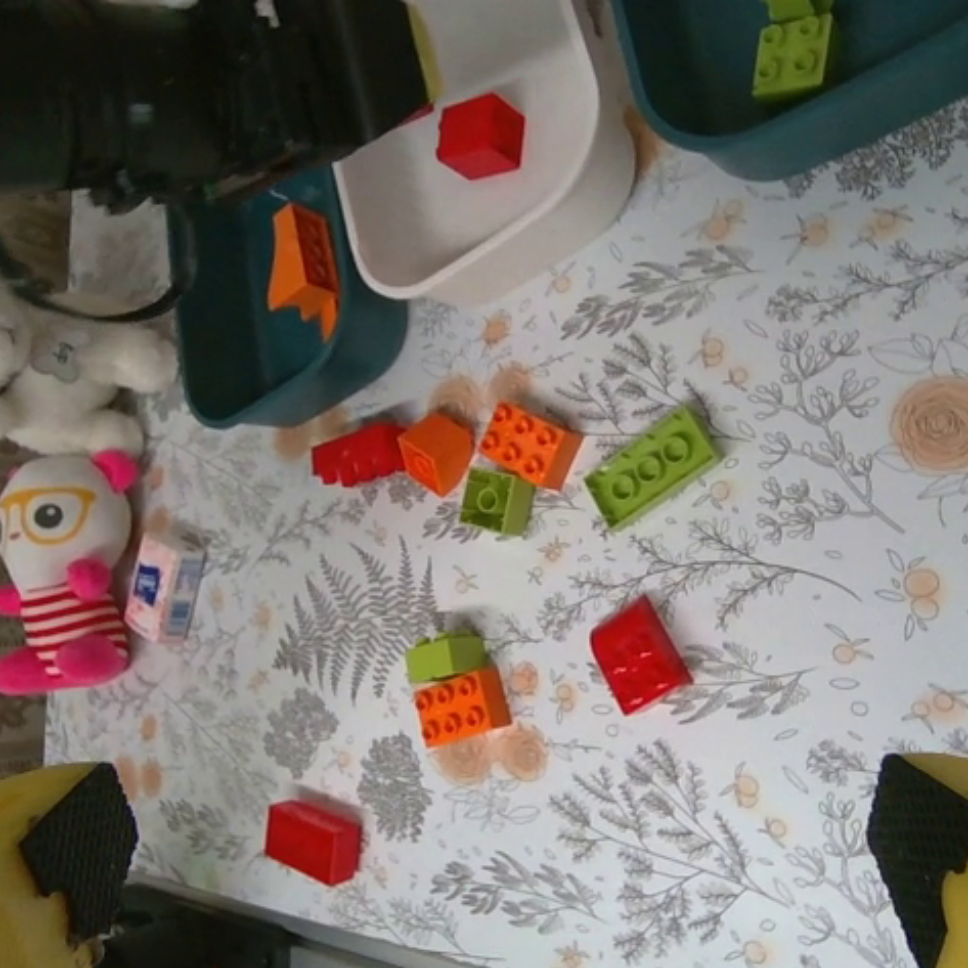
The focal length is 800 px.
Name the side of the light green lego near (x=666, y=459) where the green brick near (x=443, y=655) isn't, left or right.

Right.

After img = np.flipud(img), which side of the light green lego near (x=666, y=459) is the green brick near (x=443, y=655) on, right or left?

Left.

